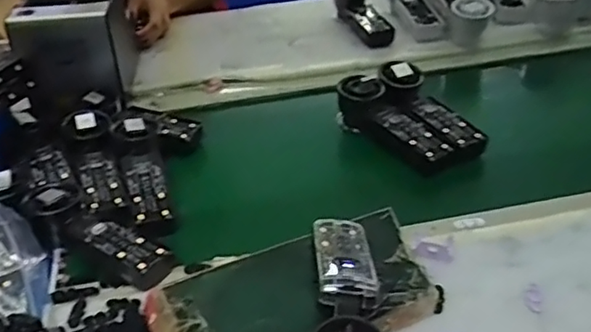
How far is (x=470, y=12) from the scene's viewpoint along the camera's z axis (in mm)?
895

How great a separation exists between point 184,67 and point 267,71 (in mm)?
204

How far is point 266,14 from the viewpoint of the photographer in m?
0.99

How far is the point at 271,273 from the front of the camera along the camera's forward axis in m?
0.50

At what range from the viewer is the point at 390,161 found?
2.323 feet

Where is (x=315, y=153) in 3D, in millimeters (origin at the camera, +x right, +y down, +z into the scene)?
(27, -17, 795)

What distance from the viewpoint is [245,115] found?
81.5 cm

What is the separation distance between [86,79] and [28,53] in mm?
76

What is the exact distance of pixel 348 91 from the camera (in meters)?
0.72

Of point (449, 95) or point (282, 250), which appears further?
point (449, 95)

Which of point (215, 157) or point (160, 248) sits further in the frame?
point (215, 157)

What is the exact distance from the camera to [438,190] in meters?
0.69

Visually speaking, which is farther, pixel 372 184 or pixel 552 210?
pixel 372 184

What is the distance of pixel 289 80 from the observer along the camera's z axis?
2.806 ft

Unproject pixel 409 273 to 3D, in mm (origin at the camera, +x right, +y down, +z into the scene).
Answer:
(96, 91, 499)

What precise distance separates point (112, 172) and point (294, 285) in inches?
10.68

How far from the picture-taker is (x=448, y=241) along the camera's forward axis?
1.779 feet

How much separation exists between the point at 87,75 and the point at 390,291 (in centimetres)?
48.8

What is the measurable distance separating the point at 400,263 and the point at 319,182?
1.041 ft

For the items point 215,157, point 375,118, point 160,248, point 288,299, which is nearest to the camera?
point 288,299

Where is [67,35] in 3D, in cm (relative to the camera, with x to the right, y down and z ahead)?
(-28.9, -16.5, 71.7)

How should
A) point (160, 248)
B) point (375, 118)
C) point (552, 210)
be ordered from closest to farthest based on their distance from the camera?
point (160, 248) < point (552, 210) < point (375, 118)

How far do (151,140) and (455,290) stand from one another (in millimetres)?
376
